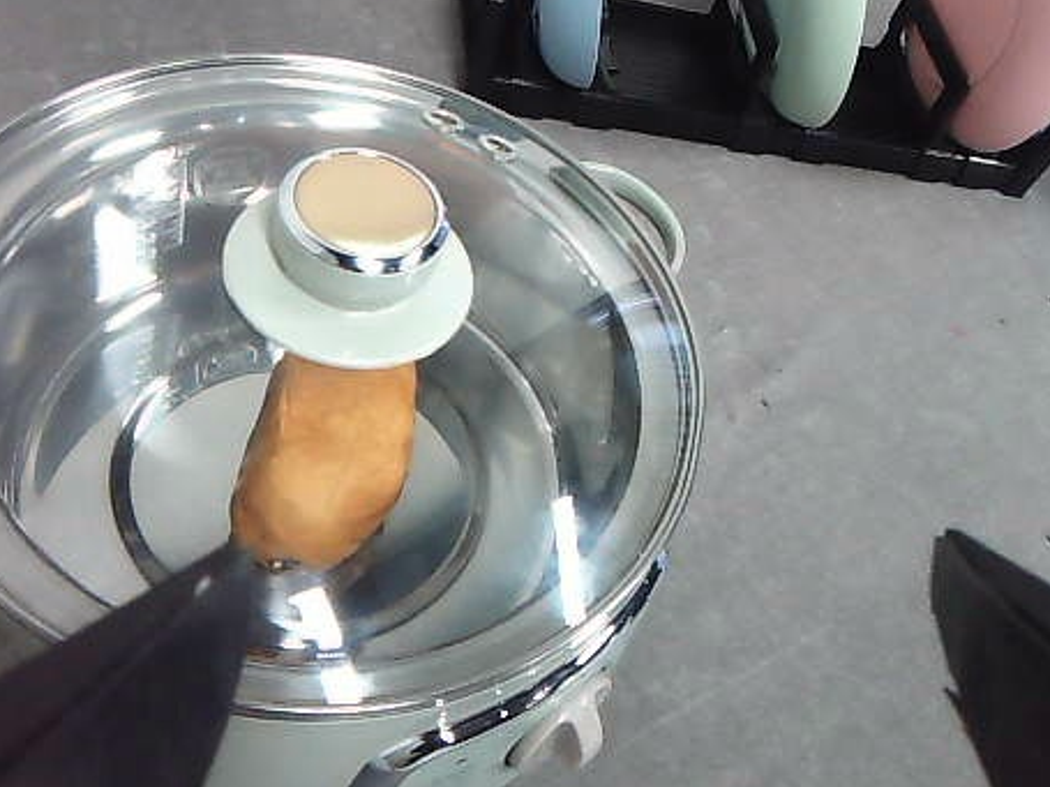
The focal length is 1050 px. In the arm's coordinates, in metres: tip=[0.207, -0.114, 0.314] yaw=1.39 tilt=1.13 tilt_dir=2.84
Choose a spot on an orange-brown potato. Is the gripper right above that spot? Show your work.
Orange-brown potato: pixel (328, 451)
Spot straight below the gripper: below the image
Error right in the image ~ -0.043 m
Error up in the image ~ 0.140 m
Image right, in the arm's axes = (cos(yaw), sin(yaw)) = (cos(1.39), sin(1.39)) = (0.180, 0.984)
Image up, in the arm's axes = (-sin(yaw), cos(yaw)) = (-0.984, 0.180)
Move = error right * image right + error up * image up = -0.043 * (0.180, 0.984) + 0.140 * (-0.984, 0.180) = (-0.146, -0.017) m
Goal = tip + move = (0.207, -0.114) + (-0.146, -0.017) = (0.061, -0.131) m
Length of the move = sqrt((-0.146)**2 + (-0.017)**2) = 0.147 m
Lined up (within 0.02 m)? 0.147 >= 0.02, so no
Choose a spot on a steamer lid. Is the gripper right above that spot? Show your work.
Steamer lid: pixel (98, 291)
Spot straight below the gripper: below the image
Error right in the image ~ -0.133 m
Error up in the image ~ 0.199 m
Image right, in the arm's axes = (cos(yaw), sin(yaw)) = (cos(1.39), sin(1.39)) = (0.180, 0.984)
Image up, in the arm's axes = (-sin(yaw), cos(yaw)) = (-0.984, 0.180)
Move = error right * image right + error up * image up = -0.133 * (0.180, 0.984) + 0.199 * (-0.984, 0.180) = (-0.220, -0.095) m
Goal = tip + move = (0.207, -0.114) + (-0.220, -0.095) = (-0.013, -0.209) m
Length of the move = sqrt((-0.220)**2 + (-0.095)**2) = 0.240 m
Lined up (within 0.02 m)? 0.240 >= 0.02, so no
